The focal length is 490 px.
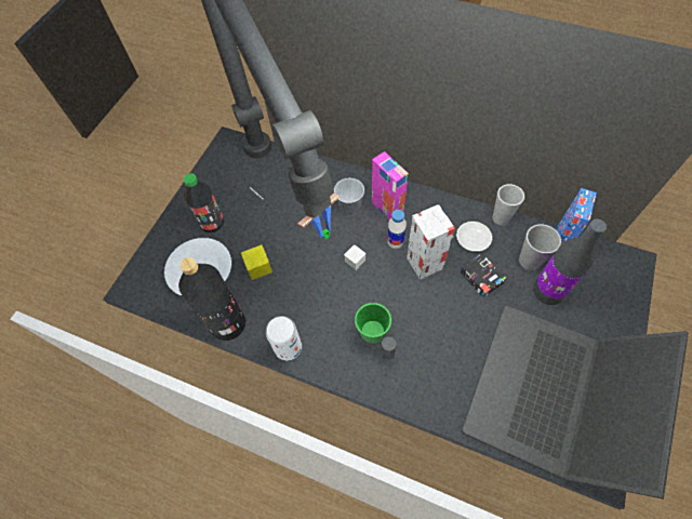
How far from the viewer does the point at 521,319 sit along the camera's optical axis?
1.178m

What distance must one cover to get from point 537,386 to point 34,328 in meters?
1.081

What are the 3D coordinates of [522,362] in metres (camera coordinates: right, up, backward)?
(0.404, -0.236, -1.128)

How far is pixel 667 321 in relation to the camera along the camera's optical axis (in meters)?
2.132

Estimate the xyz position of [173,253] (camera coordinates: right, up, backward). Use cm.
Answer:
(-45.3, 1.6, -129.7)

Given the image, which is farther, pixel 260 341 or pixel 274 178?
pixel 274 178

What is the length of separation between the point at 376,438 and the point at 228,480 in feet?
1.943

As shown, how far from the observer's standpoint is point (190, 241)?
1.312m

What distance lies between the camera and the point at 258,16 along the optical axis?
57.27 inches

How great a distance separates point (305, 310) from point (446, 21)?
806mm

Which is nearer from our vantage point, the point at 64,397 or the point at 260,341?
the point at 260,341

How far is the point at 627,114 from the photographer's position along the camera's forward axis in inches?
49.58

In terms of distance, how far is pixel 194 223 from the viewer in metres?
1.362

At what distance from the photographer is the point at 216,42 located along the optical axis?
117.4 cm

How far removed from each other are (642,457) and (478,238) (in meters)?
0.609

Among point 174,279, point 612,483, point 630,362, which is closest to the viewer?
point 612,483

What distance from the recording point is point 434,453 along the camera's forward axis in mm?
1913

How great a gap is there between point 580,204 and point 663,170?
0.413m

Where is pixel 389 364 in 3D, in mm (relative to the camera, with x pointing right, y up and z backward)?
(102, -246, -1150)

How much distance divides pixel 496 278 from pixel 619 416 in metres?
0.392

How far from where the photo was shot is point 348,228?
133.4 cm

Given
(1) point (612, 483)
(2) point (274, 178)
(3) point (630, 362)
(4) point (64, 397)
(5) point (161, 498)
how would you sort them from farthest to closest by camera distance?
(4) point (64, 397)
(5) point (161, 498)
(2) point (274, 178)
(3) point (630, 362)
(1) point (612, 483)
